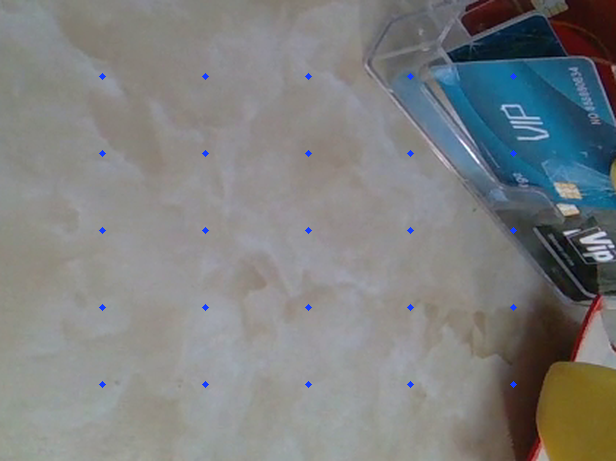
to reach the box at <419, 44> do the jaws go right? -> yes
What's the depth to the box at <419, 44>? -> 199 mm
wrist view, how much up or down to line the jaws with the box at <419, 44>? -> up by 27 mm
